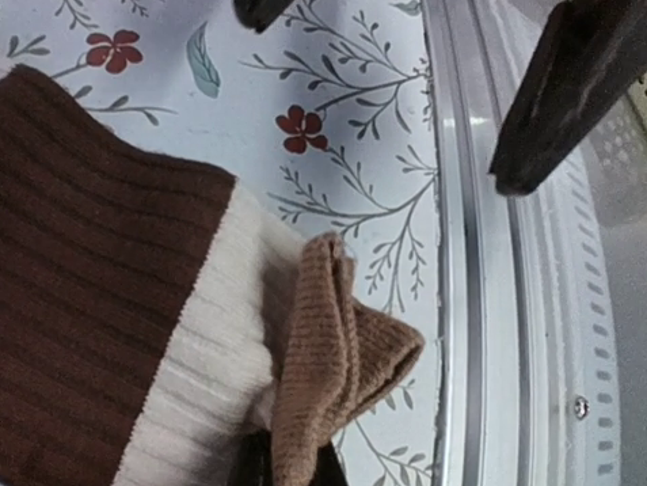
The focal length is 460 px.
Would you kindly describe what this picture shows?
A gripper with dark fingers is above ribbed knit fabric in brown, white and tan, lying on a floral-patterned surface beside a metal edge.
The point at (144, 413) or the point at (524, 466), which one's closer?
the point at (144, 413)
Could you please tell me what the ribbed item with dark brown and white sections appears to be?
A piece of knit fabric
depth from camera for the metal edge rail at (467, 239)
No need to be exact.
17 cm
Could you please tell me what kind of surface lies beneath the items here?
A white surface with a floral pattern
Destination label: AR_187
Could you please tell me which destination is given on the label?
The destination on the label is AR_187.
